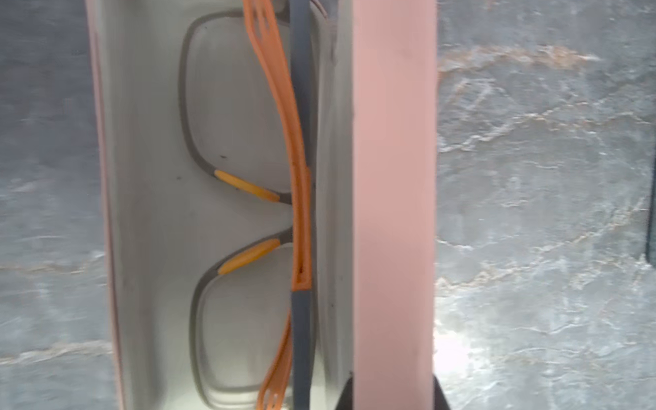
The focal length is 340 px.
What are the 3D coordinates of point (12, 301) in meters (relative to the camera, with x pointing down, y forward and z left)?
(0.039, 0.170, 0.134)

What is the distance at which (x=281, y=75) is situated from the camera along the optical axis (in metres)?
0.13

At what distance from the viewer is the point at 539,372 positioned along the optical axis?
17.8 centimetres

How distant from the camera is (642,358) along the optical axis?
0.588 ft

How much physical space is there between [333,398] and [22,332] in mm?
145

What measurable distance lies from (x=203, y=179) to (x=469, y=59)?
0.14 meters

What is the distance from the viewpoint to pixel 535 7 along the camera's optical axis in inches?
6.35

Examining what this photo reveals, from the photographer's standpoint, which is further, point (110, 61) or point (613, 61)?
point (613, 61)

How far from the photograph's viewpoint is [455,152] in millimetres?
167

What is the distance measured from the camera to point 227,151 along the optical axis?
0.15m

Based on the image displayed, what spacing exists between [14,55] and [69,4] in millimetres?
30

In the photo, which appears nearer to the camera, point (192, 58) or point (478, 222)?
point (192, 58)

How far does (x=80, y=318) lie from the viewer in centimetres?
17.1

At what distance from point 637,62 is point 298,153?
196 mm

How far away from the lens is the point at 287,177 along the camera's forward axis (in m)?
0.15

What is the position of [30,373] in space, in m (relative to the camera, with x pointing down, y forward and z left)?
(0.070, 0.173, 0.129)

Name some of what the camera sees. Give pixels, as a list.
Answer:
- pink glasses case [139,229]
- orange-and-grey glasses [283,93]
